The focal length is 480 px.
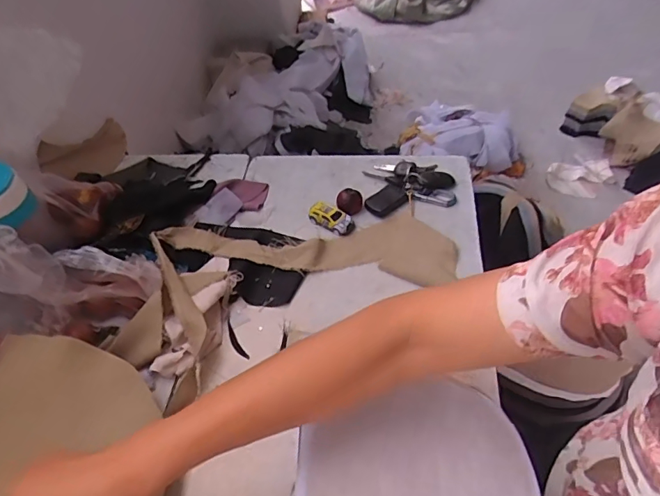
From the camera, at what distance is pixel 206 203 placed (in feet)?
2.226

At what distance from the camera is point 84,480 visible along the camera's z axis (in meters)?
0.306

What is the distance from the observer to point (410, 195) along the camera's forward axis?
2.182ft

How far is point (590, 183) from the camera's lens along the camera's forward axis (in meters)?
1.241

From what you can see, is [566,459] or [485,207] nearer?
[566,459]

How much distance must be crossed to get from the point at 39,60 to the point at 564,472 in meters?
0.731

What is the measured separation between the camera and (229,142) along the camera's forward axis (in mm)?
1375

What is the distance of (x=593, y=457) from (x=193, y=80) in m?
1.494

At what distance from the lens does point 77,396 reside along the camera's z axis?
18.68 inches

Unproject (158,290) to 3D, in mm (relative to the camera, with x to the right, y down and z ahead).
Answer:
(-193, 48, 536)

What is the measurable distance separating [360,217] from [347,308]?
145mm

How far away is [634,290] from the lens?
247 millimetres

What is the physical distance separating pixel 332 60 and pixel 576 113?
0.751 metres

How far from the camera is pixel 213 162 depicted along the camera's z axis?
76.4cm

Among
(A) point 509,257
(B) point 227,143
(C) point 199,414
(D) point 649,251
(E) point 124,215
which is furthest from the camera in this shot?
(B) point 227,143

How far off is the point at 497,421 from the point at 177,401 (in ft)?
1.000

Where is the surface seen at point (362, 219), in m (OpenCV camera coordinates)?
(0.044, -0.039, 0.656)

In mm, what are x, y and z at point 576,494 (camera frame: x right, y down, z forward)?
(235, 234, 454)

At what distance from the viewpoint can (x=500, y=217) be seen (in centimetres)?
103.3

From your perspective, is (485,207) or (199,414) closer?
(199,414)

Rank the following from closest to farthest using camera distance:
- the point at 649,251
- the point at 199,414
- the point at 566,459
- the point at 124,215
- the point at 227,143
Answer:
1. the point at 649,251
2. the point at 199,414
3. the point at 566,459
4. the point at 124,215
5. the point at 227,143

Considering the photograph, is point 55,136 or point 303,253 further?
point 55,136

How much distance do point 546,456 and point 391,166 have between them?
16.57 inches
